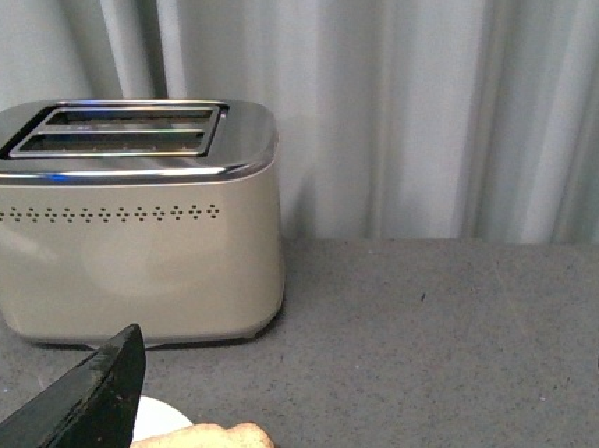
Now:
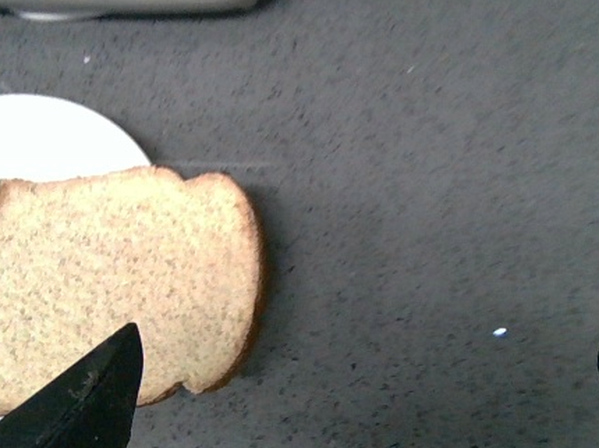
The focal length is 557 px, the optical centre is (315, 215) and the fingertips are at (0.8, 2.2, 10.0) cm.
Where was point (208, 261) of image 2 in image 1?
out of view
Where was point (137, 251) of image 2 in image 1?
out of view
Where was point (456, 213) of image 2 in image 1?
out of view
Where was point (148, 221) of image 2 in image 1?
out of view
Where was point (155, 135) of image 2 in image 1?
[193, 417]
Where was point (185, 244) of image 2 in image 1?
out of view
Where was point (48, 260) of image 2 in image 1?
out of view
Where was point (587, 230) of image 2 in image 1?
out of view
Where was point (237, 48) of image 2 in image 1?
[244, 361]
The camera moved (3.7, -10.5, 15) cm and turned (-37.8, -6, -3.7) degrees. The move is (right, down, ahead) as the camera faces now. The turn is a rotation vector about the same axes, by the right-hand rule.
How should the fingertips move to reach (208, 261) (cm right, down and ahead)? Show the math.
Same point in image 1: out of view, so can't triangulate
Depth by eye ≈ 23.3 cm
Right of the camera = (x − centre x) × depth ÷ focal length = (208 − 315) × 23.3 ÷ 557 = -4.5 cm
Down from the camera = (y − centre y) × depth ÷ focal length = (261 − 215) × 23.3 ÷ 557 = 1.9 cm
Offset = (right, down, depth) − fingertips = (-4.5, 1.9, 23.3) − (0.8, 2.2, 10.0) = (-5.3, -0.3, 13.3) cm
Would closing now pinch that exact spot? no
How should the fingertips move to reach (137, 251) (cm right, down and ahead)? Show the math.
Same point in image 1: out of view, so can't triangulate
Depth by eye ≈ 24.1 cm
Right of the camera = (x − centre x) × depth ÷ focal length = (137 − 315) × 24.1 ÷ 557 = -7.7 cm
Down from the camera = (y − centre y) × depth ÷ focal length = (251 − 215) × 24.1 ÷ 557 = 1.6 cm
Offset = (right, down, depth) − fingertips = (-7.7, 1.6, 24.1) − (0.8, 2.2, 10.0) = (-8.5, -0.6, 14.1) cm
Would closing now pinch that exact spot? no
